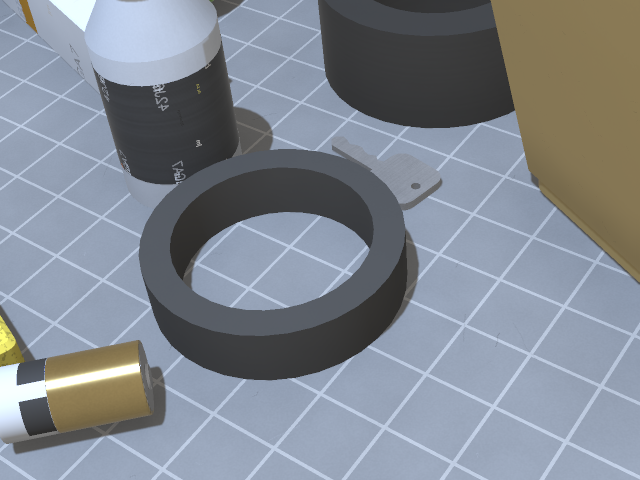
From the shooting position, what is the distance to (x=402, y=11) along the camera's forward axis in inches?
17.40

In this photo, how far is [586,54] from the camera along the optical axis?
315 millimetres

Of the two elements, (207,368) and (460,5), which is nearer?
(207,368)

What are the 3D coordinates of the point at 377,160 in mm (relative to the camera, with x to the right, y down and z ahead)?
(24, -34, 442)

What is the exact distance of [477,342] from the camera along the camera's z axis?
37.0 cm

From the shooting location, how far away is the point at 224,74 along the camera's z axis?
1.356 ft

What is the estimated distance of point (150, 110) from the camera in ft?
1.308

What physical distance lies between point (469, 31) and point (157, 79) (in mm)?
130

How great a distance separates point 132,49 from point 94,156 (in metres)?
0.096

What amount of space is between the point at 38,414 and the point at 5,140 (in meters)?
0.183

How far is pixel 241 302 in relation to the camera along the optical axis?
39.5 centimetres

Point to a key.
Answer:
[395, 172]

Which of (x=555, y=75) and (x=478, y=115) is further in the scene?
(x=478, y=115)

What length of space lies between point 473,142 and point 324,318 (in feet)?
0.447

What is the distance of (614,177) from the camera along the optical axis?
349 mm

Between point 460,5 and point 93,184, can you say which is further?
point 460,5

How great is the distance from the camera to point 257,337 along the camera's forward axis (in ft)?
1.150

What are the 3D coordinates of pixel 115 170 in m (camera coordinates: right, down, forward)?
(-0.090, -0.031, 0.459)
